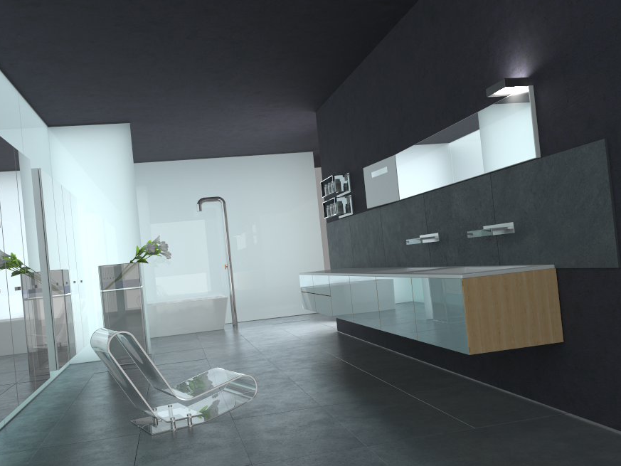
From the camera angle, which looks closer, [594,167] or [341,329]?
[594,167]

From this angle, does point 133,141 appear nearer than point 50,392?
No

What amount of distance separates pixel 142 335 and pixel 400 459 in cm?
621

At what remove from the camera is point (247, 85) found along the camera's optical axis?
8.83 meters

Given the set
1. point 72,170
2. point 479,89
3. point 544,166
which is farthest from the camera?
point 72,170

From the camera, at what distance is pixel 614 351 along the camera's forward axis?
4.04 meters

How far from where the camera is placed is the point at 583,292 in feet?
14.1

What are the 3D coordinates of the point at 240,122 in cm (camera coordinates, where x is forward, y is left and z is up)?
(1112, 124, 194)

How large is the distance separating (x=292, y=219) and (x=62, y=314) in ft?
25.7

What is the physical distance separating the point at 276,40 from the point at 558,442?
5125mm

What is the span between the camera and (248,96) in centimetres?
943

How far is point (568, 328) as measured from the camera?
14.7ft

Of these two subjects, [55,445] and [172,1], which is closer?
[55,445]

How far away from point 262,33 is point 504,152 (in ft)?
10.4

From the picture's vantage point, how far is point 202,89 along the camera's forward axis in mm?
8839

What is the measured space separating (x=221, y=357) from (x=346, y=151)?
352cm

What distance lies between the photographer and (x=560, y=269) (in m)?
4.51

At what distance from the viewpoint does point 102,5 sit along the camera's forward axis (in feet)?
19.0

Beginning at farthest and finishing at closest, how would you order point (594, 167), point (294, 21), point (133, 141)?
point (133, 141) → point (294, 21) → point (594, 167)

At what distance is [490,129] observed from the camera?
5.22 metres

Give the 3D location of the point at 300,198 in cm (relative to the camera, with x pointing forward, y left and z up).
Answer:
(1473, 23, 81)

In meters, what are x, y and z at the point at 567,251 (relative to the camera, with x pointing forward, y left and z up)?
(4.39, -1.77, -0.13)

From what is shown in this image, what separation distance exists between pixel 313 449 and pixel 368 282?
2.42 metres
